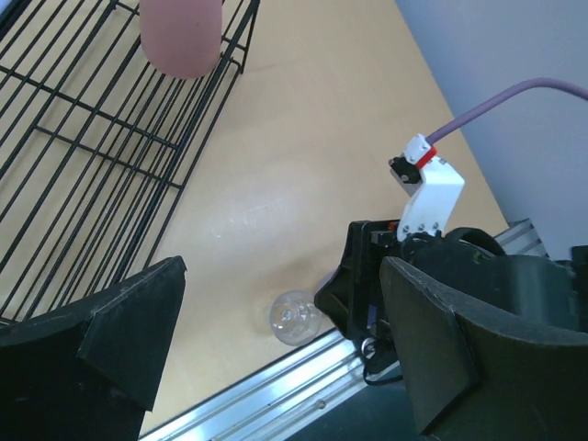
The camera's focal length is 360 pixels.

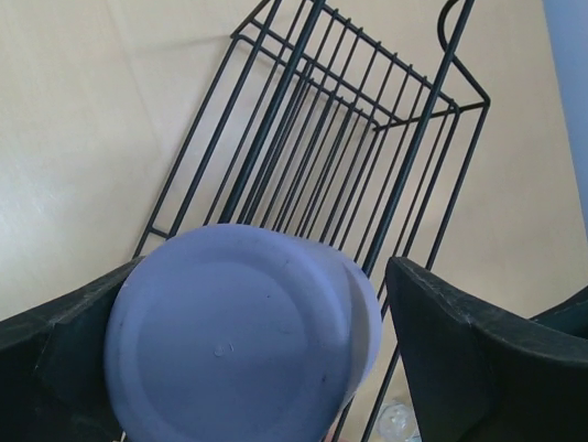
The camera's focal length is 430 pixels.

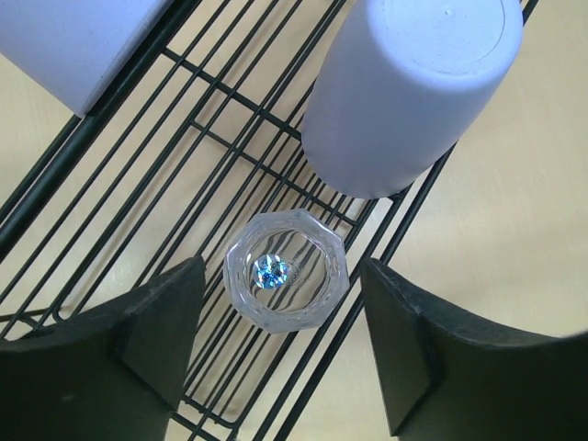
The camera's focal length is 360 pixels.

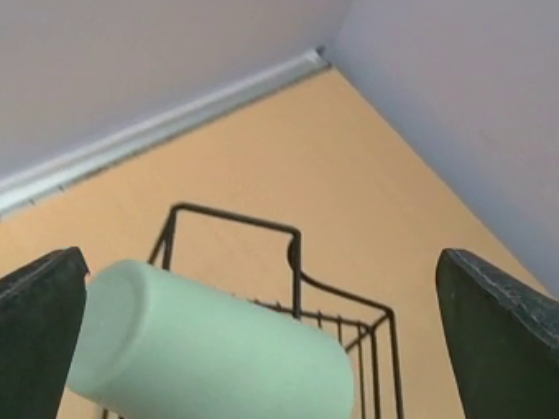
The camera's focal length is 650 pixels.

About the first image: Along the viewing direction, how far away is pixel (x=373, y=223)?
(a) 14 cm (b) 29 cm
b
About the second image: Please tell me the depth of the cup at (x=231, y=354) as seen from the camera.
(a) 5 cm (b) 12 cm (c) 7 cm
b
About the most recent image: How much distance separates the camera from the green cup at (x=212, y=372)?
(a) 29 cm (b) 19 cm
a
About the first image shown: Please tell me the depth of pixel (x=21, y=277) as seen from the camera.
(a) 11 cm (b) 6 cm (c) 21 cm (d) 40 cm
d
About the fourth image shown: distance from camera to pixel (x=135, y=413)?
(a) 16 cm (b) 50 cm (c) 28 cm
c
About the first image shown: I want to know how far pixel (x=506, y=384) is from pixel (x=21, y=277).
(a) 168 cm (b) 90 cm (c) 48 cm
c
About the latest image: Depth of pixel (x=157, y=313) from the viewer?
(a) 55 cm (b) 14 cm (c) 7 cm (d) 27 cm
d
